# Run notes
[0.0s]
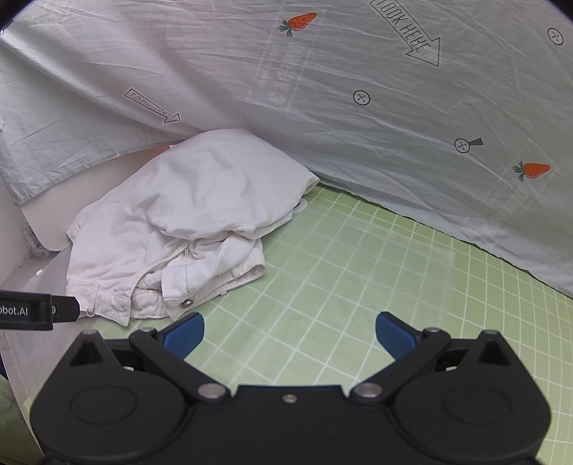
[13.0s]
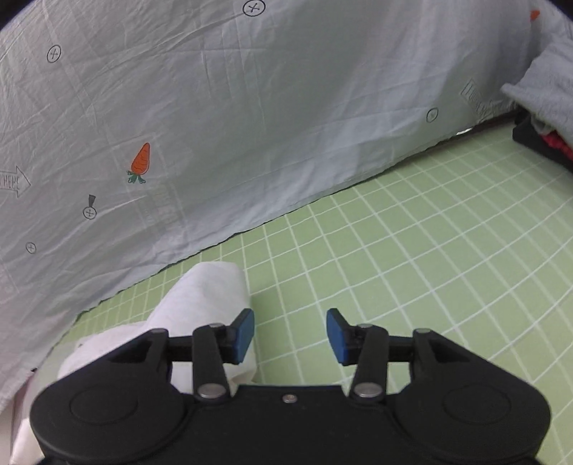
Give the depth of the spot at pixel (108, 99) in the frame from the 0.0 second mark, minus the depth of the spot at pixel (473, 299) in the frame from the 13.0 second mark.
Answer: 12.0 cm
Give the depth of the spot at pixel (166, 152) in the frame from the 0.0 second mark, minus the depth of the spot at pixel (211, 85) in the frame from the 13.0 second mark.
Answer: 16.7 cm
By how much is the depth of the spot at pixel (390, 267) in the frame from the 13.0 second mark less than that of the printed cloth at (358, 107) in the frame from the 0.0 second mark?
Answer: 11.6 cm
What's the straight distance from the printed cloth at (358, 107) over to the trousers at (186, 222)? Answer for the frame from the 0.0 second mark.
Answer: 33.0 cm
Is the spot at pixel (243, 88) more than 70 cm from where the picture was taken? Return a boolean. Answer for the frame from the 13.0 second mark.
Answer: False
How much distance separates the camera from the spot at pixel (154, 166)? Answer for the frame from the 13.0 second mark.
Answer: 34.4 cm
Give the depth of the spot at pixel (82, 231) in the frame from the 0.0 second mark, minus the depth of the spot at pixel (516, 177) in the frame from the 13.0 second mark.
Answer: 6.9 cm
